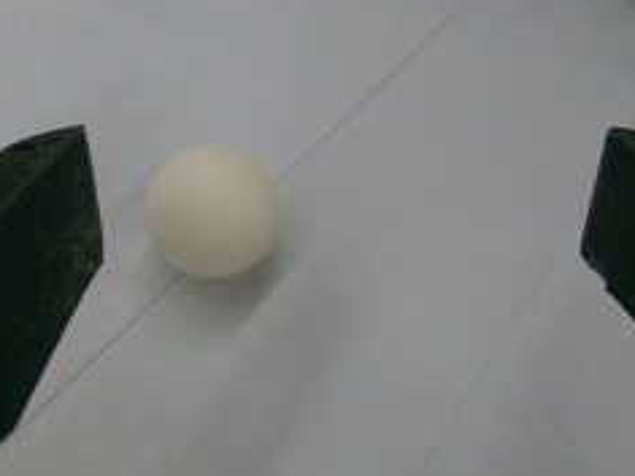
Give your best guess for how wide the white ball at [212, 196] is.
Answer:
Something like 3.8 cm.
